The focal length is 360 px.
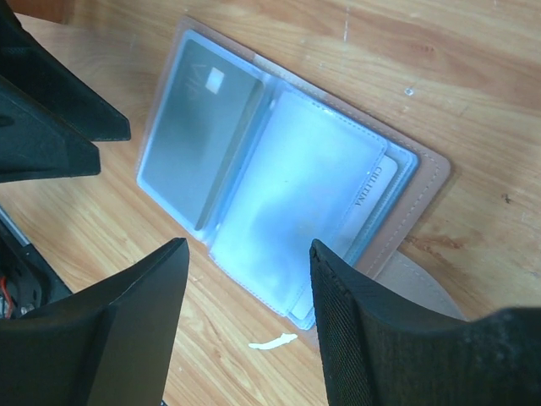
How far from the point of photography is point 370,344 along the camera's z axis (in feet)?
0.217

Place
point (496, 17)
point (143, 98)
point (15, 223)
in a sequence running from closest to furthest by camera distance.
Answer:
point (496, 17) < point (143, 98) < point (15, 223)

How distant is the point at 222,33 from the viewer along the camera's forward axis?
0.185 meters

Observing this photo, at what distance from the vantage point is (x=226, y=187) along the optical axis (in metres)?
0.184

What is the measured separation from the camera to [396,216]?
0.150 m

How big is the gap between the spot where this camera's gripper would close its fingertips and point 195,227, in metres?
0.060

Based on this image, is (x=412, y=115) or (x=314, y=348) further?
(x=314, y=348)

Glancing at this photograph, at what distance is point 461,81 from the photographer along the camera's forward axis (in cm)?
13.1

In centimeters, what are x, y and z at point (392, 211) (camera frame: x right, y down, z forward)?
(5.0, 0.3, 15.0)

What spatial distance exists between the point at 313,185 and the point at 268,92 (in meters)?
0.047

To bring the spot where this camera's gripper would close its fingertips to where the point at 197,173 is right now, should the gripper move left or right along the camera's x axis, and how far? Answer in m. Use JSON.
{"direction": "left", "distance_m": 0.029}

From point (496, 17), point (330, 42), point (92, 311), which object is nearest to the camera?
point (92, 311)

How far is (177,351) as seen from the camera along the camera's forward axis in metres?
0.242

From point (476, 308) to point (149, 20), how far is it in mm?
224

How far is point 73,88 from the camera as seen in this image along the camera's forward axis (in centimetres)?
19.6

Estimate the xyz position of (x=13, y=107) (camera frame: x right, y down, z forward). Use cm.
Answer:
(-10.0, -3.7, 13.7)

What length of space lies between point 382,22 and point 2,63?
191 mm

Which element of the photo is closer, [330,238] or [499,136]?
[499,136]

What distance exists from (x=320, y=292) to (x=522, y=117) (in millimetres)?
89

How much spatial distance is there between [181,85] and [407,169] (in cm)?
12.2

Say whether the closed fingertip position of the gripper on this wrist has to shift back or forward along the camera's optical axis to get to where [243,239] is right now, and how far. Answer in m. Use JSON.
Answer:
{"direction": "forward", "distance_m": 0.035}

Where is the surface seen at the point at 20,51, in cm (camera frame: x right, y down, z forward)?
(-13.2, -8.0, 18.6)

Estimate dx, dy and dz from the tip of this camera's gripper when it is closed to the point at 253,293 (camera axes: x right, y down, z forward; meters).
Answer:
(0.001, 0.028, 0.040)

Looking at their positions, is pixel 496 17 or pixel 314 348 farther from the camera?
pixel 314 348

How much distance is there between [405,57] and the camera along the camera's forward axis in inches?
5.51

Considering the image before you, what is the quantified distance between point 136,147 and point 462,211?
192 mm

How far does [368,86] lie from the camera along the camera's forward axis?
0.149 meters
